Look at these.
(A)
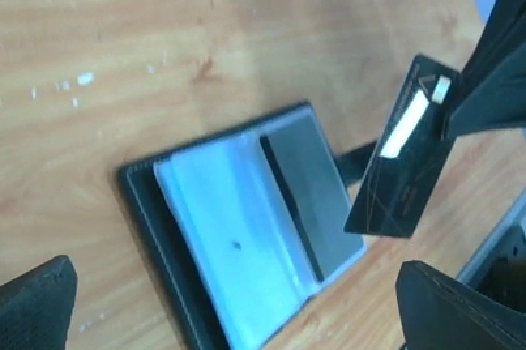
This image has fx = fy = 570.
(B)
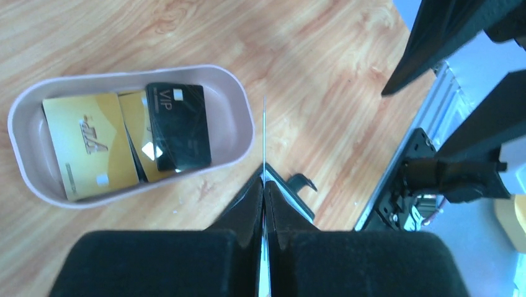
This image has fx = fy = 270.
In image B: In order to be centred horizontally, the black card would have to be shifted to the right.
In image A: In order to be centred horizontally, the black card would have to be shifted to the left.
